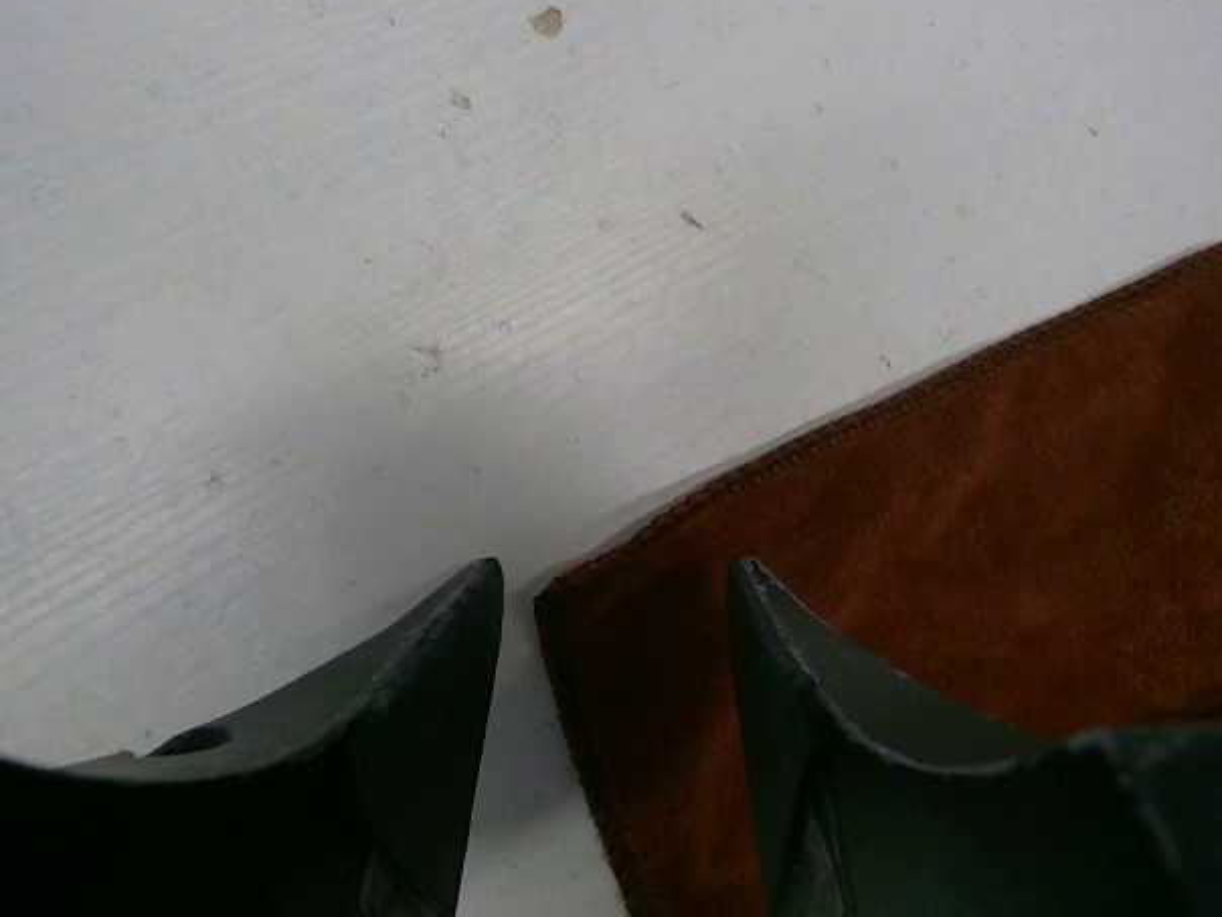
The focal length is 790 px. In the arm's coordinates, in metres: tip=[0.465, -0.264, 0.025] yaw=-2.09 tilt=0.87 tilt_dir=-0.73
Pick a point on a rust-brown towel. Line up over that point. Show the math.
Rust-brown towel: at (1055, 527)
Going straight down, the gripper lands at: (608, 561)
Error right in the image ≈ 0.108 m
Error up in the image ≈ 0.004 m
Image right, in the arm's axes = (cos(yaw), sin(yaw)) = (cos(-2.09), sin(-2.09)) = (-0.496, -0.868)
Image up, in the arm's axes = (-sin(yaw), cos(yaw)) = (0.868, -0.496)
Move = error right × image right + error up × image up = 0.108 × (-0.496, -0.868) + 0.004 × (0.868, -0.496) = (-0.050, -0.096) m
Target = tip + move = (0.465, -0.264) + (-0.050, -0.096) = (0.415, -0.360) m
Length of the move = √((-0.050)² + (-0.096)²) = 0.108 m
Lined up before moving (within 0.02 m)? 0.108 ≥ 0.02, so no
